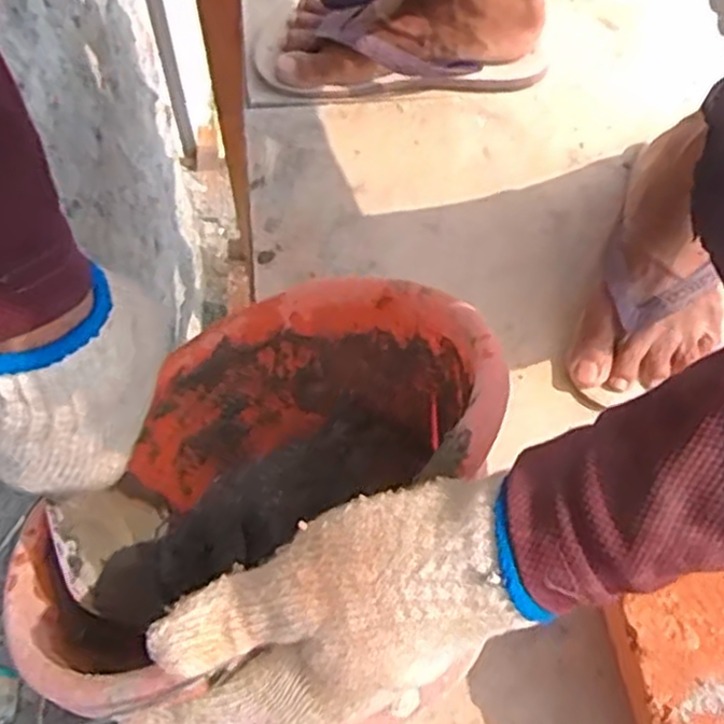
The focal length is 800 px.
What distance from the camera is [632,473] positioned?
236mm

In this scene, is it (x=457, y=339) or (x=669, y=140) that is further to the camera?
(x=669, y=140)

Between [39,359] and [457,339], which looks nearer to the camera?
[39,359]

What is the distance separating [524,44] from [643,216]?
0.215 metres

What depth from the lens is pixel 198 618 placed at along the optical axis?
28.3 centimetres

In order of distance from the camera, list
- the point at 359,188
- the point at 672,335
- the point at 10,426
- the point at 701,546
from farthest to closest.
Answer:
the point at 359,188
the point at 672,335
the point at 10,426
the point at 701,546

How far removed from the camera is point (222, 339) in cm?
46.4

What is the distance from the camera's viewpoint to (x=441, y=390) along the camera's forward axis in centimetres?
45.1

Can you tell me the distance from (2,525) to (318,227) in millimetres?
1362

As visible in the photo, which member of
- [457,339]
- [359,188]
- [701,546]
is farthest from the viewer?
[359,188]

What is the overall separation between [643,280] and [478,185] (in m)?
0.167

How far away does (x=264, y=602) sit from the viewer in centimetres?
27.5

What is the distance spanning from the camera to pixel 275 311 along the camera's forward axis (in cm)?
46.3

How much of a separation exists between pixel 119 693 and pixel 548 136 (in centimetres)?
54.7

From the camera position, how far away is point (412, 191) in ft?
2.138

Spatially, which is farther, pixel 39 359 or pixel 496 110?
pixel 496 110

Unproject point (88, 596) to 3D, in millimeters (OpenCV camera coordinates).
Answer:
(-128, 110, 379)

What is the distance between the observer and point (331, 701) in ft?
0.905

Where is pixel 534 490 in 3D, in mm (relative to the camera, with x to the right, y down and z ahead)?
(56, 42, 256)

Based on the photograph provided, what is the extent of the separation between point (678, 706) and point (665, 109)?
0.499m

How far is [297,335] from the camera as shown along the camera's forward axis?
0.471 metres

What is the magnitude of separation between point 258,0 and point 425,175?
0.772 feet

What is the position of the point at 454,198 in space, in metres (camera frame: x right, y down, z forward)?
(0.076, -0.134, 0.652)
